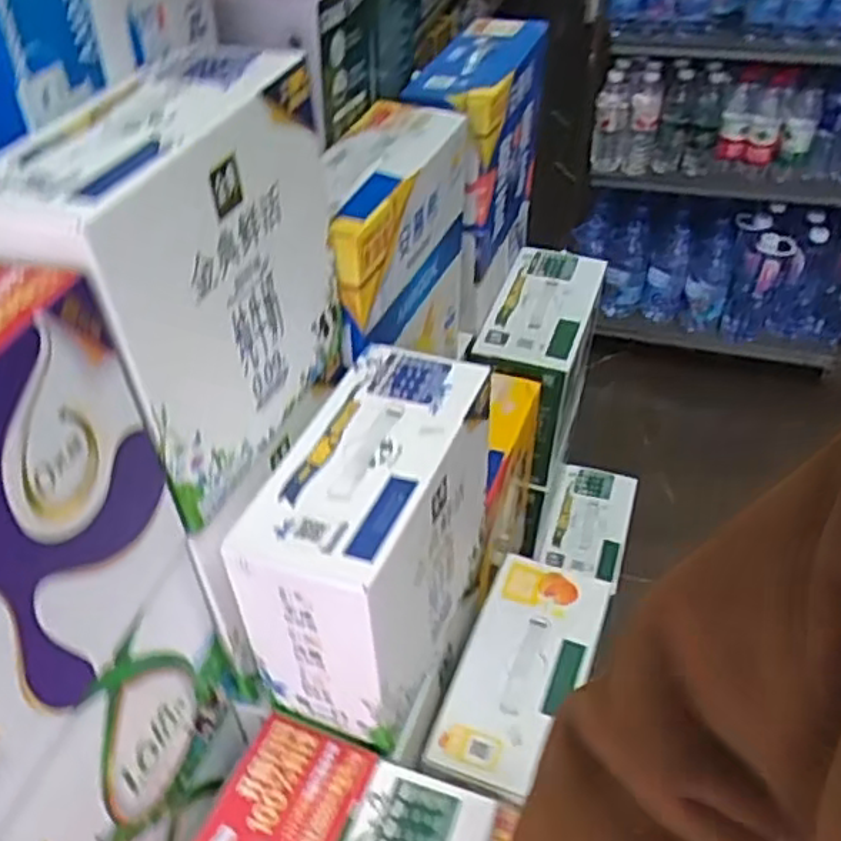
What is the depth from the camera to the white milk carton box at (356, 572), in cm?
74.1
